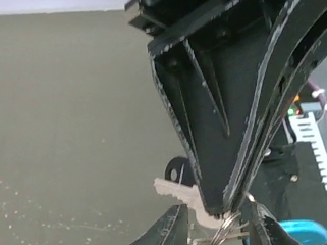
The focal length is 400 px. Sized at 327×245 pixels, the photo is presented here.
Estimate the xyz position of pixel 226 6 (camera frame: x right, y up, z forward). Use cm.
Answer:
(2.7, 4.8, 17.0)

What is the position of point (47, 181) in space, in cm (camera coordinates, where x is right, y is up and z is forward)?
(-14.5, -7.5, 51.9)

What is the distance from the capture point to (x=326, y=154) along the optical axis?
50.9 centimetres

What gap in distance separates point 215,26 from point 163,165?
0.357 meters

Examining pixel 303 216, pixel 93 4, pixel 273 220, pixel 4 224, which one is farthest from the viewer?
pixel 93 4

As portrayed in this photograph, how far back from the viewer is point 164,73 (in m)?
0.199

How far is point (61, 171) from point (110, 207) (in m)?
0.085

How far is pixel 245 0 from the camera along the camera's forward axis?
0.165 metres

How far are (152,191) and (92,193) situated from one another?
74mm

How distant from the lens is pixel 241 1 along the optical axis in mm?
166

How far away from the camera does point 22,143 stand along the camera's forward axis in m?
0.560

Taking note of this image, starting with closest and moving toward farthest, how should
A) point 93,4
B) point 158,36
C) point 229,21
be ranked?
1. point 229,21
2. point 158,36
3. point 93,4

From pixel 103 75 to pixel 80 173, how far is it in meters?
0.174

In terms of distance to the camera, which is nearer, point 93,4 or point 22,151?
point 22,151

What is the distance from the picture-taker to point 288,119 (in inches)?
21.41

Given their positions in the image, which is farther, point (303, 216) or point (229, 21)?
point (303, 216)

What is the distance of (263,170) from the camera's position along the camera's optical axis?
501mm

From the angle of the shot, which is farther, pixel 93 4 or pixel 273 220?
pixel 93 4

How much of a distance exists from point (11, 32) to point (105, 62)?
17.9 cm

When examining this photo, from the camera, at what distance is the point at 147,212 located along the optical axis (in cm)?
48.0

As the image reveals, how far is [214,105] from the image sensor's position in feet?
0.594

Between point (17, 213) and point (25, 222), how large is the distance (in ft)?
0.057

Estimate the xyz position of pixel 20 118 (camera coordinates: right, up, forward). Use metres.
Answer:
(-0.199, 0.005, 0.588)
